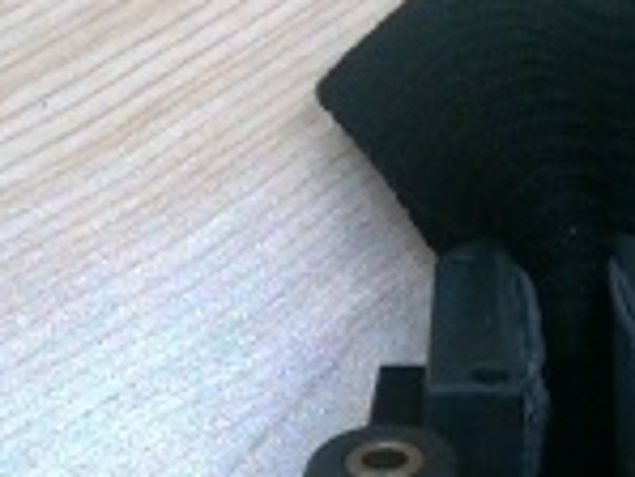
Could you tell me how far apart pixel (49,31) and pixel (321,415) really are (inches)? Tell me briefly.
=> Roughly 3 inches in a straight line.
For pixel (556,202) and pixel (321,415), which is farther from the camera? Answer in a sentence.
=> Pixel (321,415) lies farther out.
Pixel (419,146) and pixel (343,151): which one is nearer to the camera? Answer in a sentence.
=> It looks like pixel (419,146) is nearer.
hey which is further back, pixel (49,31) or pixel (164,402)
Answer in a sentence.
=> Pixel (49,31) is more distant.
